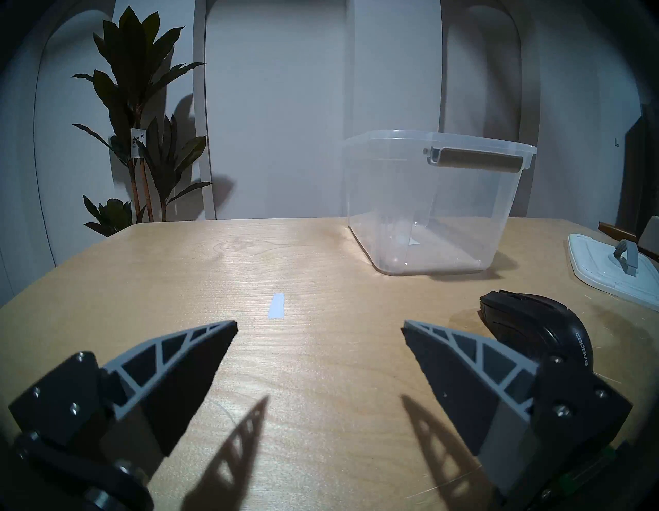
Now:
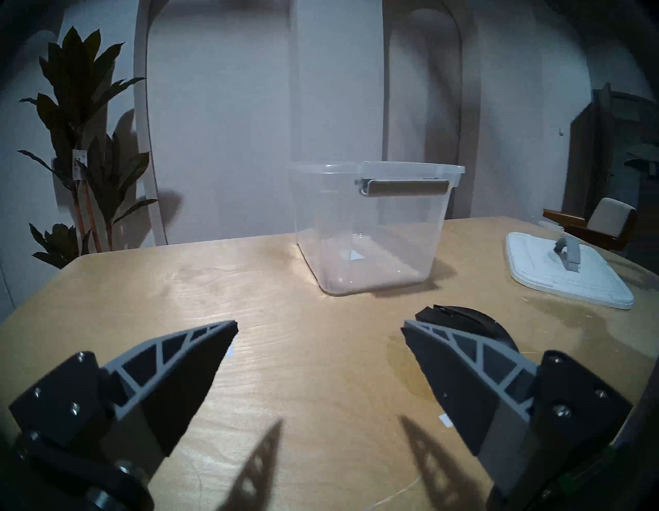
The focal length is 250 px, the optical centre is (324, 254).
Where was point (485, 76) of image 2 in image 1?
[544, 77]
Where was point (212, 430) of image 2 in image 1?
[259, 387]
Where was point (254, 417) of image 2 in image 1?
[305, 378]
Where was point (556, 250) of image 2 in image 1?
[616, 255]
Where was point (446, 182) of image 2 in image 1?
[520, 159]
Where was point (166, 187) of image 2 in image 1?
[220, 173]
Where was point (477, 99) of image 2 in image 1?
[536, 99]
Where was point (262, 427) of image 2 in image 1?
[312, 389]
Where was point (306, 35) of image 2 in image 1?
[363, 27]
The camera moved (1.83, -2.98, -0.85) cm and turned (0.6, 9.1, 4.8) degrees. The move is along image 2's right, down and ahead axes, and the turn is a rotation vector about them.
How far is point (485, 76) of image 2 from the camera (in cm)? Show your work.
Same point in image 1: (544, 77)
Lens distortion: too large to triangulate
Depth ≈ 148.9 cm
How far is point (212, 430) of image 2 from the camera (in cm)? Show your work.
Same point in image 1: (259, 387)
Lens distortion: too large to triangulate
Depth ≈ 15.6 cm
